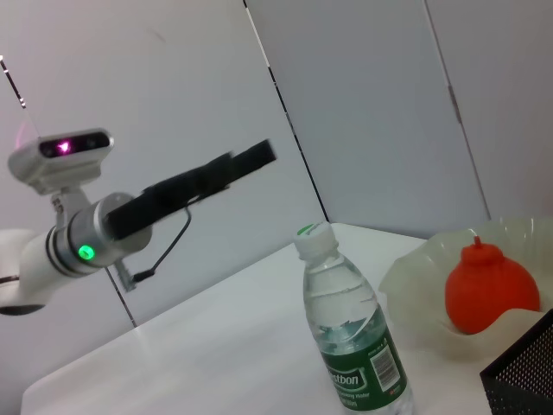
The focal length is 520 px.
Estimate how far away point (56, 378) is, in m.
0.813
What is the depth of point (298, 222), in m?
1.010
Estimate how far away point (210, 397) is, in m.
0.594
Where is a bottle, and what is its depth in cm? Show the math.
Location: (348, 326)
Edges: (313, 337), (382, 312)
Apparent span = sqrt((382 - 313)**2 + (337 - 312)**2) = 73 px
Physical span ~ 5.9 cm
Depth = focal length * physical span / apparent span = 520 * 5.9 / 73 = 42.0 cm
